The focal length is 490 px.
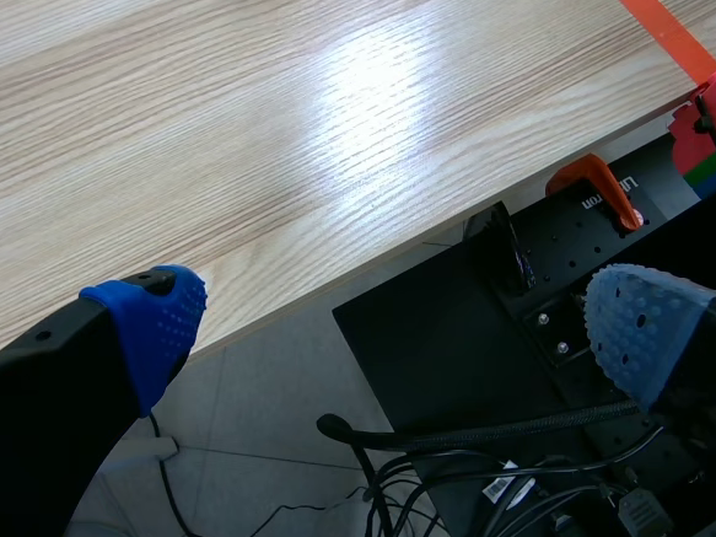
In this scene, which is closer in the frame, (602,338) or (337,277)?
(602,338)

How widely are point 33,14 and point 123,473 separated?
813 millimetres

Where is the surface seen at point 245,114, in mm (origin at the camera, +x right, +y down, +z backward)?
(-61, -83, -261)

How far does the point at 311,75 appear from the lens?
268 mm

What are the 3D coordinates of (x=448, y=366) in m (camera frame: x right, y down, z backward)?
(0.084, 0.091, -0.447)

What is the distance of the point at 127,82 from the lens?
26.9 cm

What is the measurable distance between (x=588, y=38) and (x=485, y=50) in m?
0.060

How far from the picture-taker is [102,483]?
0.860m

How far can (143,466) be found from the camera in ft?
2.844

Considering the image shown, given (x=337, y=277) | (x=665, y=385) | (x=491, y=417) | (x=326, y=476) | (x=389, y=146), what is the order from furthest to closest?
(x=326, y=476) > (x=491, y=417) > (x=389, y=146) > (x=337, y=277) > (x=665, y=385)

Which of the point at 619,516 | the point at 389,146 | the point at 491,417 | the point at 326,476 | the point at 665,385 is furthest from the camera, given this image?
the point at 326,476

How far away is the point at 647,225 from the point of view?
1.529ft

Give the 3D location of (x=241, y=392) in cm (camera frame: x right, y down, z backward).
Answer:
(-21.7, 23.1, -90.0)

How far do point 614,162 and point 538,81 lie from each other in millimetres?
277

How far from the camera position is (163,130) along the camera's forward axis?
259 millimetres

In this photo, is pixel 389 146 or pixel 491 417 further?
pixel 491 417

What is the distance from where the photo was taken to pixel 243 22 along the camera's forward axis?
280 millimetres

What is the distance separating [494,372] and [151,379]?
1.287ft

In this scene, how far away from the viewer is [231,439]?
2.879 feet

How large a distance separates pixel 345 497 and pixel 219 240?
0.738 meters

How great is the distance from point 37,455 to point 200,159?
208 mm

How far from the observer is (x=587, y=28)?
0.275m

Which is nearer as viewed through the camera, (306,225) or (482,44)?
(306,225)
